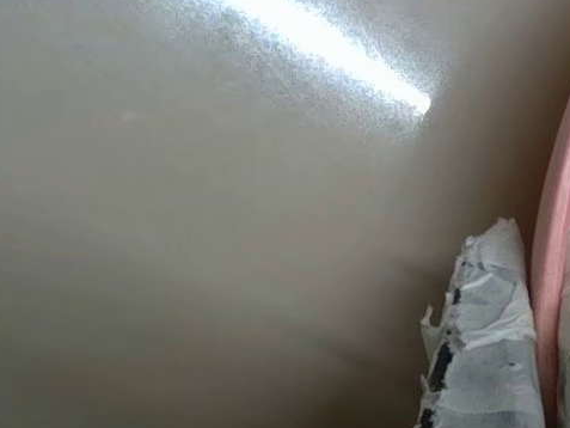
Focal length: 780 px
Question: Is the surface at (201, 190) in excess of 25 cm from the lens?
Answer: no

